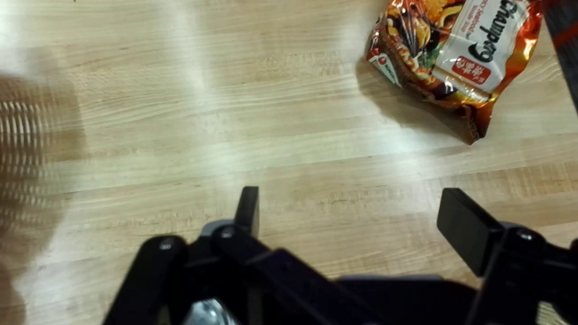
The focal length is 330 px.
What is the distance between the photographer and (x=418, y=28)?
0.274 meters

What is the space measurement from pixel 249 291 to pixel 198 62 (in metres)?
0.250

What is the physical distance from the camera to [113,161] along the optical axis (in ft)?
0.900

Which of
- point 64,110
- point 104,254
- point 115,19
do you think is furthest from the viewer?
point 115,19

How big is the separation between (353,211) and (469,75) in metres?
0.148

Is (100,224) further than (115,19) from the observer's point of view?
No

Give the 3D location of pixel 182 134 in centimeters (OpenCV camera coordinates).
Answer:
(-9.2, -2.4, 28.3)

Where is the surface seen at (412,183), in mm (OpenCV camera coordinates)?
(107, 17, 287)

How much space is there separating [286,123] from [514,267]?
21.9cm

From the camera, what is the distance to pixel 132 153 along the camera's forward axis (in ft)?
0.908

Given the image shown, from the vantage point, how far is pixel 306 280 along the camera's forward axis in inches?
3.32

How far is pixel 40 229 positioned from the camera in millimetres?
259

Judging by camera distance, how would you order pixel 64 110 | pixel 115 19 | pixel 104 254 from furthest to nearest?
pixel 115 19, pixel 64 110, pixel 104 254

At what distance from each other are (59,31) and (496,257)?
36.2 centimetres

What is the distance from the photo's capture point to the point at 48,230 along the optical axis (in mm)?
260

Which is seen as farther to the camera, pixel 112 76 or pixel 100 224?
pixel 112 76

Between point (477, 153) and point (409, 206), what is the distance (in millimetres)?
82

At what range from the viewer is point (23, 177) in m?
0.267

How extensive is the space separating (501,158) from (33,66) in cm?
42.0

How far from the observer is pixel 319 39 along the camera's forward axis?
310mm

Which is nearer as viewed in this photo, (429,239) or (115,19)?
(429,239)

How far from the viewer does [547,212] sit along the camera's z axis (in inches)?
11.39

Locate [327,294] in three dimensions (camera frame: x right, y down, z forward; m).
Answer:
(0.009, 0.031, 0.079)
